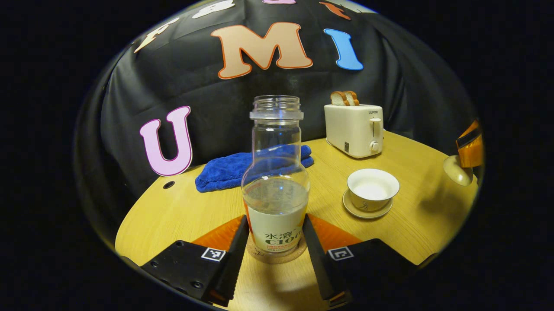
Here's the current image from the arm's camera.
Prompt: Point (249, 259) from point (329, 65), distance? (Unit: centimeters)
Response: About 67.7 cm apart.

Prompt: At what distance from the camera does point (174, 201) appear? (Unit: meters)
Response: About 0.279 m.

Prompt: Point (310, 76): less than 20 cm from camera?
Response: no

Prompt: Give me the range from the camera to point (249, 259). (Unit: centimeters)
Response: Close to 13.0 cm.

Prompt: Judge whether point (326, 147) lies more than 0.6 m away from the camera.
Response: no

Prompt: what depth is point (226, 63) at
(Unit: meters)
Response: Roughly 0.347 m from the viewpoint.

